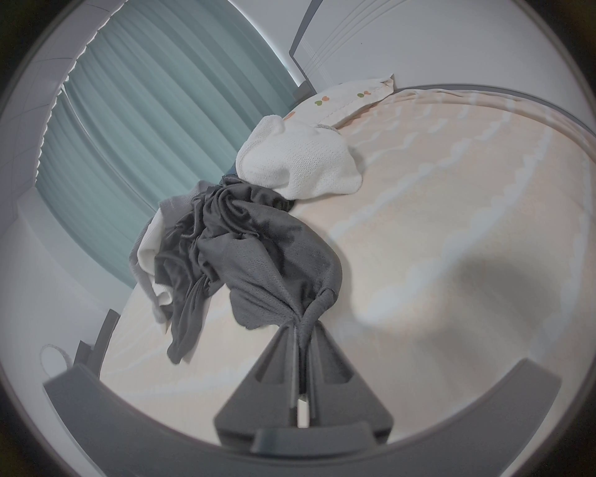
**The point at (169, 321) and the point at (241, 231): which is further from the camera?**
The point at (169, 321)

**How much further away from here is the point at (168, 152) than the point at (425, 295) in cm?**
Around 96.8 centimetres

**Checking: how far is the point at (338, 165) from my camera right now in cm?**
Around 16.5 centimetres

